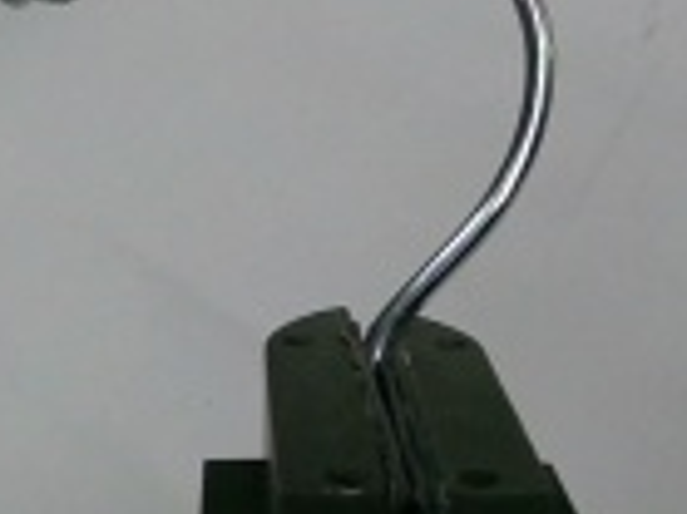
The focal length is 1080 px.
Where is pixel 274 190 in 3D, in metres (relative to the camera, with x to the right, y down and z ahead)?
(-0.014, -0.013, 0.207)

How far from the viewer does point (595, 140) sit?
0.680 ft

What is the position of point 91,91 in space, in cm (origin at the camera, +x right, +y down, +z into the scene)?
(-5.3, -3.5, 22.5)

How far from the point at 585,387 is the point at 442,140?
2.29 inches

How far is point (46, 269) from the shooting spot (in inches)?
7.88

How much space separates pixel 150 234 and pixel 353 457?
0.408ft

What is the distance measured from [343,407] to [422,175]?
11.6 cm

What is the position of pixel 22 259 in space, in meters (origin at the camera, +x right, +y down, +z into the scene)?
(-0.062, 0.001, 0.202)

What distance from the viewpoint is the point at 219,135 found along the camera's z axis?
0.707 ft

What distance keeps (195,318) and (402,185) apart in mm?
47

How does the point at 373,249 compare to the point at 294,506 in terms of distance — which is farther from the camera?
the point at 373,249

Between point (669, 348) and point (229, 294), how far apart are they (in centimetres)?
7.6

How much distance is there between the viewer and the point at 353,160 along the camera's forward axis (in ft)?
0.69

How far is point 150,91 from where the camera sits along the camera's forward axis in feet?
0.73

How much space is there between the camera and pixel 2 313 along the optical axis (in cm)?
19.5

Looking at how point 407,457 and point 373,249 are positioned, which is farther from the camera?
point 373,249

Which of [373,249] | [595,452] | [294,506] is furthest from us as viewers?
[373,249]

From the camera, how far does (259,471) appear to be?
9.6 centimetres

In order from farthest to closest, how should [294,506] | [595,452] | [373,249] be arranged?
[373,249] > [595,452] > [294,506]

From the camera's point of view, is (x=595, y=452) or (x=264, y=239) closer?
(x=595, y=452)

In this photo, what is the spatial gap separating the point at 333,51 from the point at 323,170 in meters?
0.03

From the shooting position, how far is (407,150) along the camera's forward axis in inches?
8.24

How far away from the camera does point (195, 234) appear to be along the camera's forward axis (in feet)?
0.66
